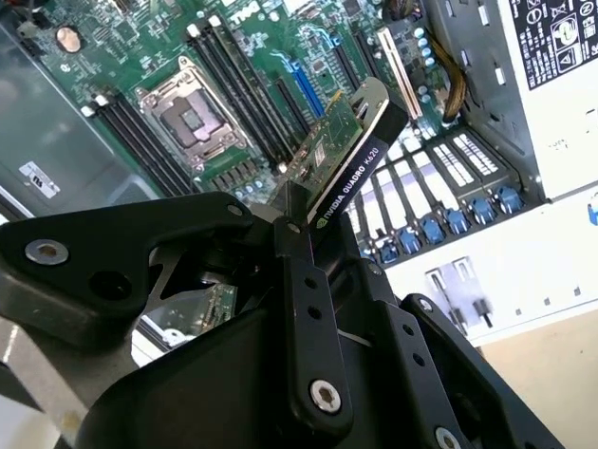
Operator: Is point (120, 111) nearer to the point the photo was taken from than point (550, 367)? (yes/no)
Robot: Yes
Operator: What distance is point (71, 346) from the camera at?
Robot: Looks like 6.5 centimetres.
Operator: From where this photo was taken, how far away is point (494, 17)?
Robot: Around 20.7 centimetres.
